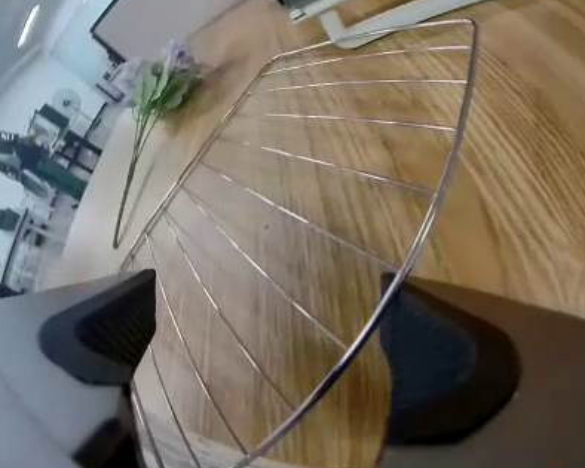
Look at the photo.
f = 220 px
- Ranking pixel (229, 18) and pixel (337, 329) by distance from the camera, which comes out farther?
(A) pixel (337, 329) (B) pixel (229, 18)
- B
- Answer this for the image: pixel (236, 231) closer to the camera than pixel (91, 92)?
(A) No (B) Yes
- B
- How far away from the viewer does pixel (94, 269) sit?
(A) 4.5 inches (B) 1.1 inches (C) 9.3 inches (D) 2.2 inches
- C
